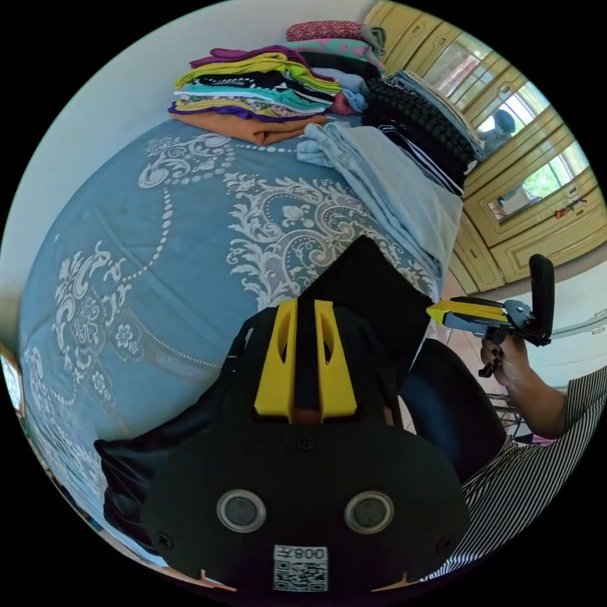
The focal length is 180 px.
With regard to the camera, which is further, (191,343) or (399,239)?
(399,239)

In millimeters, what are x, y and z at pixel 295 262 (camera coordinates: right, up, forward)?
(-23, 91, 335)

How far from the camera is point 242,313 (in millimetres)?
295

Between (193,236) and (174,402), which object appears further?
(193,236)

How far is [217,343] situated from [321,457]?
11.06 inches

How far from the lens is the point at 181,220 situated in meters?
0.30

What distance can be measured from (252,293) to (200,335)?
118mm

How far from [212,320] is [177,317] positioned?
0.231ft

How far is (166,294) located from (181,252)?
8.8 cm

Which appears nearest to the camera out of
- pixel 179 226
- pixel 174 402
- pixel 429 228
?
pixel 174 402

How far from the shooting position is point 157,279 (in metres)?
0.27

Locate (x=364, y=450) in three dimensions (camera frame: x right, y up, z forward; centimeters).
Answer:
(1.8, -4.5, 4.4)

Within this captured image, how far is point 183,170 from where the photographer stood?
1.039ft

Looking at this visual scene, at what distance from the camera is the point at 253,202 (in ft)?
1.10

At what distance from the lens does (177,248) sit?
11.29 inches

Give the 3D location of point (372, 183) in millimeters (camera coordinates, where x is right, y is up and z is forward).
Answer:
(155, 302, 348)

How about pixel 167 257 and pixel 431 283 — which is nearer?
pixel 167 257

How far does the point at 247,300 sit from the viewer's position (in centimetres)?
30.2

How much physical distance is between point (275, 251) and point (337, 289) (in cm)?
13.8

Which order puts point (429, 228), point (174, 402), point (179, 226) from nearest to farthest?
point (174, 402)
point (179, 226)
point (429, 228)

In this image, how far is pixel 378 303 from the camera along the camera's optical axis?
1.140ft

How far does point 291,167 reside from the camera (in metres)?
0.38

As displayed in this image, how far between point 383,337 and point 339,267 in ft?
0.54
